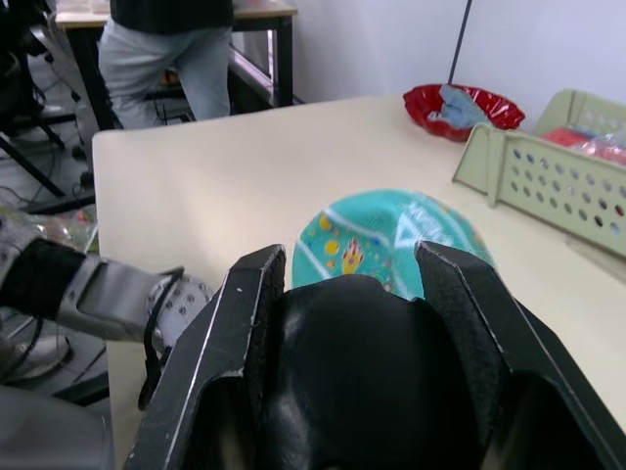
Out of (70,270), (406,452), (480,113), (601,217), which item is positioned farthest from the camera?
(480,113)

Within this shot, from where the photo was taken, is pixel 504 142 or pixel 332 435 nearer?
pixel 332 435

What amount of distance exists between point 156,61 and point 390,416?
4.194ft

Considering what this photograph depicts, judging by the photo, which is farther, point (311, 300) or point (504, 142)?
point (504, 142)

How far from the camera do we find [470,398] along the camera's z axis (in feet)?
0.218

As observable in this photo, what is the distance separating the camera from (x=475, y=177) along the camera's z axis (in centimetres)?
56.2

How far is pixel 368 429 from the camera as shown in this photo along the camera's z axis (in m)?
0.062

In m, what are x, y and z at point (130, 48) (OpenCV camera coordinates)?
(-0.530, -0.526, 1.085)

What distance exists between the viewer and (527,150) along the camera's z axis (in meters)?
0.490

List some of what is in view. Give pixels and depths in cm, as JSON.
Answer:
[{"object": "person", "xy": [171, 50], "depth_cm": 109.4}]

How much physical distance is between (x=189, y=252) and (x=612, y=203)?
51.1cm

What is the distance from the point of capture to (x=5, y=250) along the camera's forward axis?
0.283m

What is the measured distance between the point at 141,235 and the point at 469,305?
500 millimetres

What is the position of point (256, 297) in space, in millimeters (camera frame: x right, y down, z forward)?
(-11, 12, 71)

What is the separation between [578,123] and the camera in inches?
24.64

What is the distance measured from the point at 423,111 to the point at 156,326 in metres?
0.663

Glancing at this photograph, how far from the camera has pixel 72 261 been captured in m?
0.303

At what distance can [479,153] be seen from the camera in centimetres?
54.3
